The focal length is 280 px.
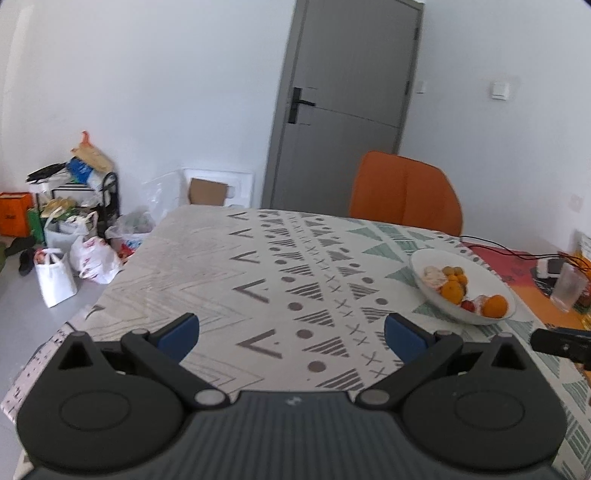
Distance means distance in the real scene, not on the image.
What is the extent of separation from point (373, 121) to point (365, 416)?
1902 millimetres

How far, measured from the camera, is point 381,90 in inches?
63.16

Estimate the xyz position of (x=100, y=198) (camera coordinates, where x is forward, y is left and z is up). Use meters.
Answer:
(1.383, 1.173, 0.259)

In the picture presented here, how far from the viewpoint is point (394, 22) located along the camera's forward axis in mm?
1388

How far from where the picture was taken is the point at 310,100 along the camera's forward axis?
5.170ft

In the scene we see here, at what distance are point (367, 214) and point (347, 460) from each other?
83.6cm

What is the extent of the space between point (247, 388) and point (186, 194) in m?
1.58

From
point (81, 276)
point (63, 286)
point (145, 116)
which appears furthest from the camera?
point (145, 116)

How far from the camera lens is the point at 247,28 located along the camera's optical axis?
1312 mm

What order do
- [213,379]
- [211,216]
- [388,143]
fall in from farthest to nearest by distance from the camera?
[388,143] > [211,216] > [213,379]

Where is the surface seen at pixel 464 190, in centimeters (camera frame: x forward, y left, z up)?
(118.9, -83.2, 24.8)

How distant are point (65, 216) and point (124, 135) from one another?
24.37 inches

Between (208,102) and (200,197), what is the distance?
58.9cm

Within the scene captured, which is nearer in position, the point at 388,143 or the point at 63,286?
the point at 63,286

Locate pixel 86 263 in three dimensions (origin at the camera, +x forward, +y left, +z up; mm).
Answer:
(1163, 1087, -112)

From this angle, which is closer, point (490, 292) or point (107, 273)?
point (490, 292)

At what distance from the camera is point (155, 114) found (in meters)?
1.44

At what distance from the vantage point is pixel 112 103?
52.67 inches

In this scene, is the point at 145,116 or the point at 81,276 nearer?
the point at 81,276

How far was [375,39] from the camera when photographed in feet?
4.72

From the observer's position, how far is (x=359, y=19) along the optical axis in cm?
136.5

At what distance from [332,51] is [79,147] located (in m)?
1.68

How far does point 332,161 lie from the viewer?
176.8cm
